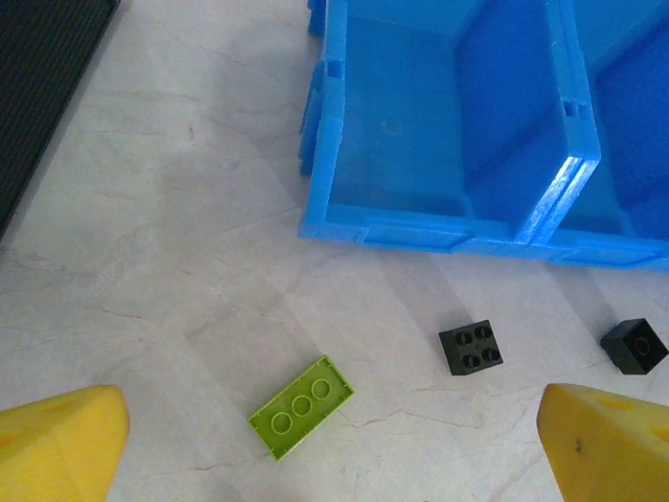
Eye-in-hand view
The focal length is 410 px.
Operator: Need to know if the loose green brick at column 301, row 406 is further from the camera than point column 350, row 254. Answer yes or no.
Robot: No
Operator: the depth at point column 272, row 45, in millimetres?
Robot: That's 346 mm.
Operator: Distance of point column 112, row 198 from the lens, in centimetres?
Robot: Point column 112, row 198 sits about 28.3 cm away.
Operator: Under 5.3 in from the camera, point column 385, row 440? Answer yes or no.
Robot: No
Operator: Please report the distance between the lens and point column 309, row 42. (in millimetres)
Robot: About 354 mm from the camera.
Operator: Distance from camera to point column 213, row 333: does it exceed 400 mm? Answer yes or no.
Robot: No
